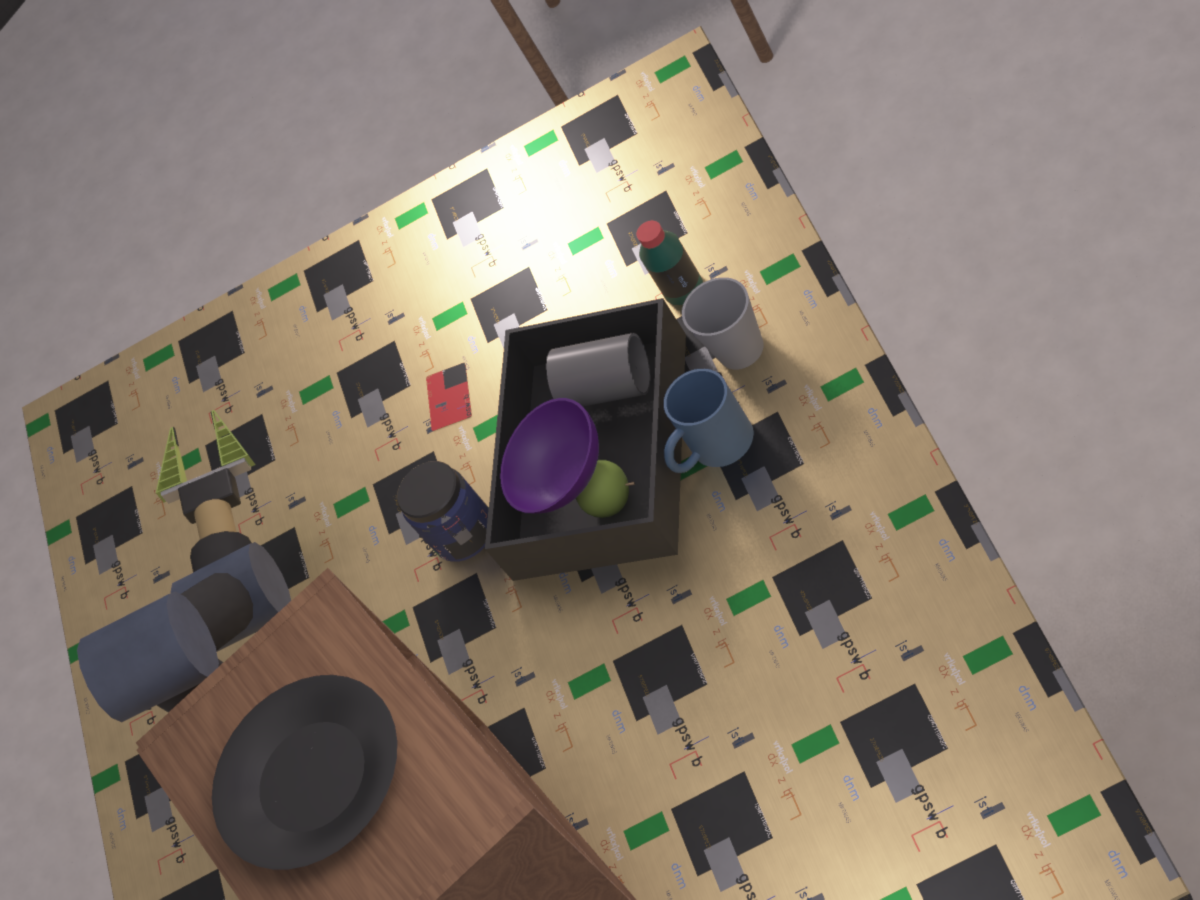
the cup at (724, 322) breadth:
0.10 m
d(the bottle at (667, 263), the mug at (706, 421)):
0.25 m
